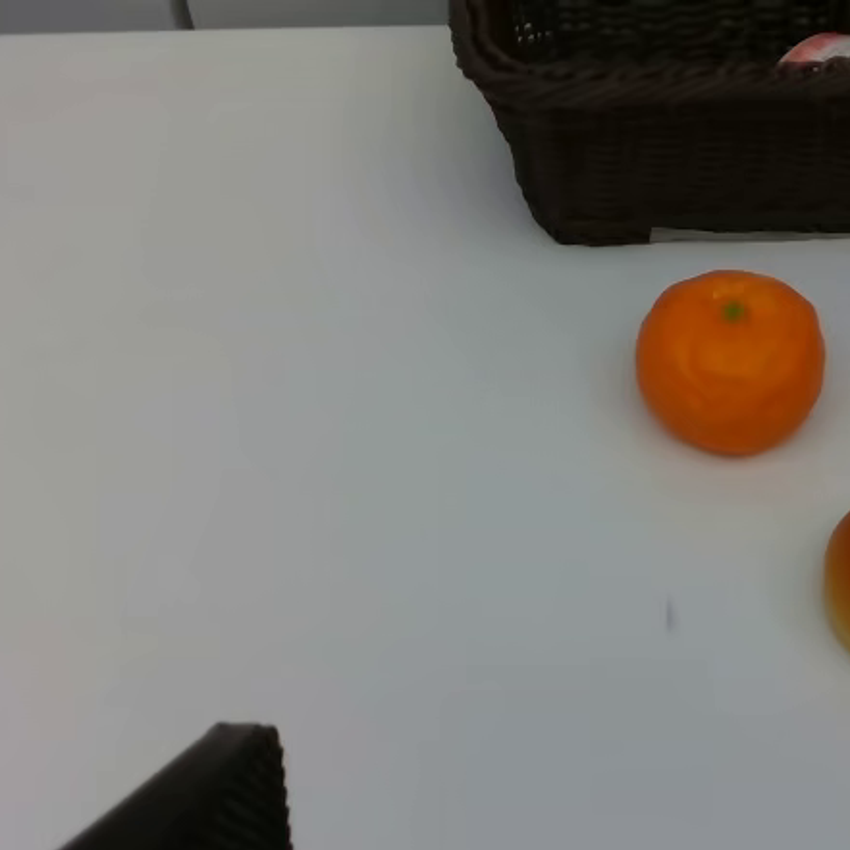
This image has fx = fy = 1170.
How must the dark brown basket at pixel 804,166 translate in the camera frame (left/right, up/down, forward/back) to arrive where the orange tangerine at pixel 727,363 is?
Left 3.7 centimetres, then down 8.3 centimetres, then back 5.6 centimetres

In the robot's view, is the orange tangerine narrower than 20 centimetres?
Yes

